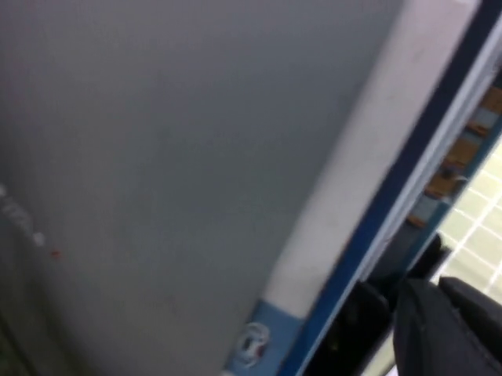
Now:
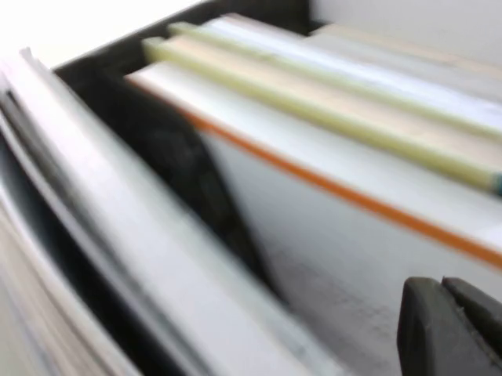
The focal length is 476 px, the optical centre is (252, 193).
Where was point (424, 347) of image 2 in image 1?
on the gripper
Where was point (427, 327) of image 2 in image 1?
on the gripper
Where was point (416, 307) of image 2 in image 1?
on the gripper
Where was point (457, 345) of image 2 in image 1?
on the gripper
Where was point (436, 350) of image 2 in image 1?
on the gripper
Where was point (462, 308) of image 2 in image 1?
on the gripper
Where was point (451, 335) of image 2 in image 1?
on the gripper
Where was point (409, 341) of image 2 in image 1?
on the gripper
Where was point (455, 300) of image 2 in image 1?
on the gripper
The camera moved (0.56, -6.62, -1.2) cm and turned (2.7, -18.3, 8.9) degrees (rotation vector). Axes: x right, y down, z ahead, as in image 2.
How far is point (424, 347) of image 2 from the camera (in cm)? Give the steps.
Match in image 1: it moves with the camera, so can't triangulate
Depth by eye ≈ 9.3 cm
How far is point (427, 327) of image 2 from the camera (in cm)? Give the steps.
Match in image 1: it moves with the camera, so can't triangulate
Depth by eye ≈ 9.2 cm
